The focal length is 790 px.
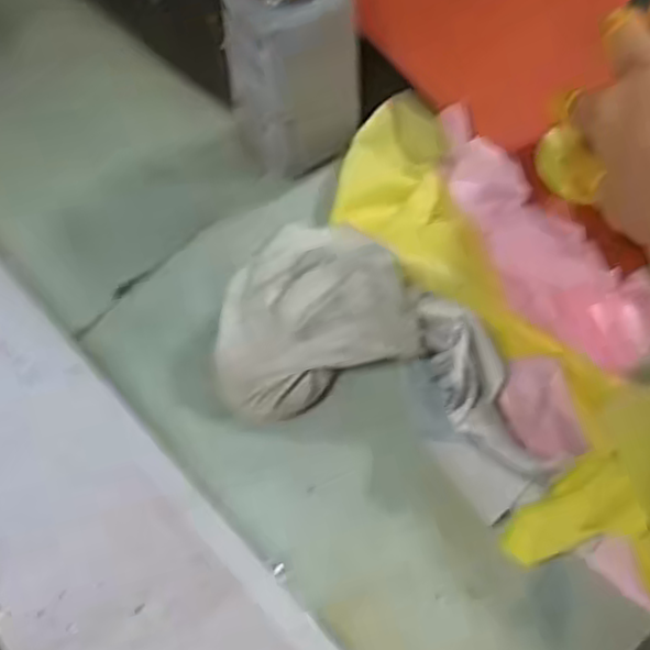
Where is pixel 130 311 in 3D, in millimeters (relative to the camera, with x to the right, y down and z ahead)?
(-101, -6, 414)

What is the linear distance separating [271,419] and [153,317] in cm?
8.7

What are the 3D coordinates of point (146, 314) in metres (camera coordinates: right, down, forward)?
(-0.092, -0.004, 0.414)

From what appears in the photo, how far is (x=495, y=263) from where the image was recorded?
1.303 ft

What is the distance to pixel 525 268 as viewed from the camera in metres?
0.39

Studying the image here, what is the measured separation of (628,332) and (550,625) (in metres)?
0.14

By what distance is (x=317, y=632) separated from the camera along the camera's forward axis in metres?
0.33

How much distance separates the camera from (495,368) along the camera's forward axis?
1.162 feet

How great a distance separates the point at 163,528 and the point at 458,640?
14.1 centimetres

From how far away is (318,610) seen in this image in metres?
0.34

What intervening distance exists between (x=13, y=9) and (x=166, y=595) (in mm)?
386

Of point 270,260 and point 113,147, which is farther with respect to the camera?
point 113,147

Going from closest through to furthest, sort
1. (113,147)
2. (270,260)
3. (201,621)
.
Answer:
(201,621) < (270,260) < (113,147)

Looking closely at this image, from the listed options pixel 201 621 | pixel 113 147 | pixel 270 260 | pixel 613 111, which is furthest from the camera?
pixel 113 147

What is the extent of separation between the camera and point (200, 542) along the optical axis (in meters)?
0.35

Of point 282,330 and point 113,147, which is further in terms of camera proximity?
point 113,147

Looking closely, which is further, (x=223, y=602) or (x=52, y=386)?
(x=52, y=386)

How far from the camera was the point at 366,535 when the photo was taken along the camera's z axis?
0.36 metres

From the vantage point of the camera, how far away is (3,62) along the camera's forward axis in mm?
505

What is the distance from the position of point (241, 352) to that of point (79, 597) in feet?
0.43

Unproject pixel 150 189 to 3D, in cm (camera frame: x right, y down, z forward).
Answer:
(-10.1, -7.7, 46.9)

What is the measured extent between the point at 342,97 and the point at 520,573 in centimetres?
25.3

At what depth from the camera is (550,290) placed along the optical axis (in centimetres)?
38.9
